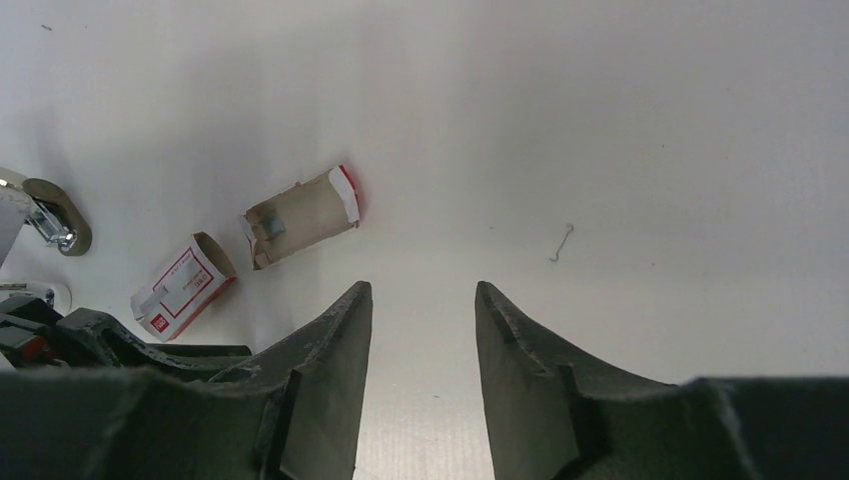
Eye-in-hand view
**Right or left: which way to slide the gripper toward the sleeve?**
Left.

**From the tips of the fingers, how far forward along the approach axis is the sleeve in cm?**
6.9 cm.

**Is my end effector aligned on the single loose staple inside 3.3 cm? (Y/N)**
N.

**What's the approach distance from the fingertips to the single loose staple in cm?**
5.6 cm.

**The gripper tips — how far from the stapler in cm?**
32.7 cm.

